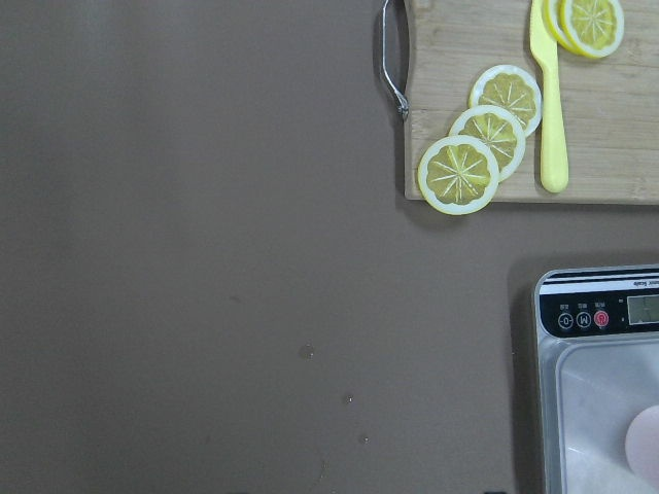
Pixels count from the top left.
What's the distance to the spot at <360, 15> from the camera position (cm)? Roughly is fine. It's 36 cm away.
What's the distance to the spot at <82, 464> from the camera position (cm)? Roughly is fine. It's 32 cm away.
What's the distance to the spot at <485, 320> from the camera position (cm)? Roughly is fine. It's 37 cm away.
What's the distance to the spot at <44, 18> from the camera position (cm)? Roughly is fine. It's 33 cm away.
What's the distance to the spot at <10, 156> from the camera position (cm)? Roughly is fine. It's 33 cm away.
What's the distance to the spot at <484, 317> from the camera position (cm)? Roughly is fine. It's 37 cm away.
Estimate the true distance between the spot at <484, 317> and the spot at <44, 18>. [cm] Roughly is fine. Estimated: 39 cm.
Give me the depth of the spot at <157, 173>. [cm] Roughly is fine. The depth is 34 cm.
